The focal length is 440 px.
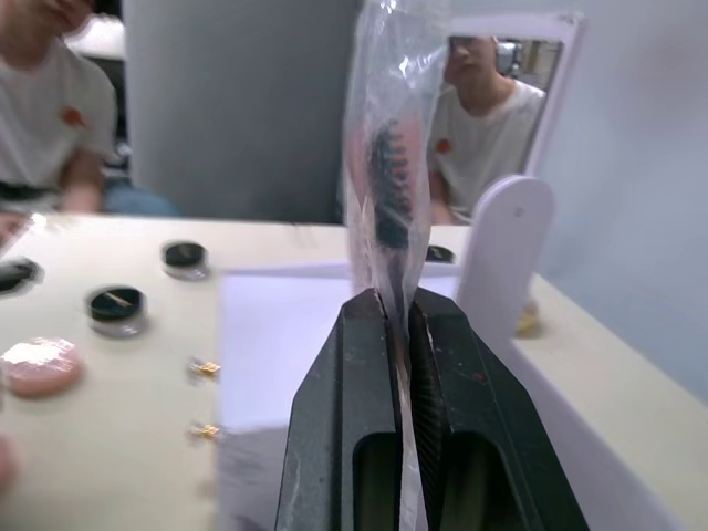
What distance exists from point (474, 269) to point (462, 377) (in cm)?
13.2

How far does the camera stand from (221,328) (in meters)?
0.265

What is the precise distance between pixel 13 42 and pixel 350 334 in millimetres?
1093

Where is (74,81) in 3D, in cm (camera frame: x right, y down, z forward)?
(-60.2, -38.6, 91.1)

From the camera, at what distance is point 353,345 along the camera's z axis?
0.070 m

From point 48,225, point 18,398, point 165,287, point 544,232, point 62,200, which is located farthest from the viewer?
point 62,200

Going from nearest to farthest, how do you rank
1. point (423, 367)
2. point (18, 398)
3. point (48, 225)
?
point (423, 367) → point (18, 398) → point (48, 225)

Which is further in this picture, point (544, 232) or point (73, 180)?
point (73, 180)

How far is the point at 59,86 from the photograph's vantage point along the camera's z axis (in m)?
0.899

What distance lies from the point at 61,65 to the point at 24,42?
0.072m

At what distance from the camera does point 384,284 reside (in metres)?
0.083

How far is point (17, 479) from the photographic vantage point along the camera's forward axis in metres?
0.282

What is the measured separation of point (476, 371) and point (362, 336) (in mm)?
19

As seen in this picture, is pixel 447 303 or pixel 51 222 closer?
pixel 447 303

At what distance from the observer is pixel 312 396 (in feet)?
0.214

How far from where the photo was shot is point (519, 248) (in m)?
0.187

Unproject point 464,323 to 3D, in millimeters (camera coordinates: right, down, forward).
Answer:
(19, 11, 75)

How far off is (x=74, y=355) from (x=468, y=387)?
418mm

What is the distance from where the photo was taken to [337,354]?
0.070m

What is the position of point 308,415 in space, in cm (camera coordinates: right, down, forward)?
(-0.7, 2.2, 6.3)

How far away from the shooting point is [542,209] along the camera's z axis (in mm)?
178

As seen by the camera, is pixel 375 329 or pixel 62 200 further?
pixel 62 200

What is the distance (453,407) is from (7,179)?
1166 mm
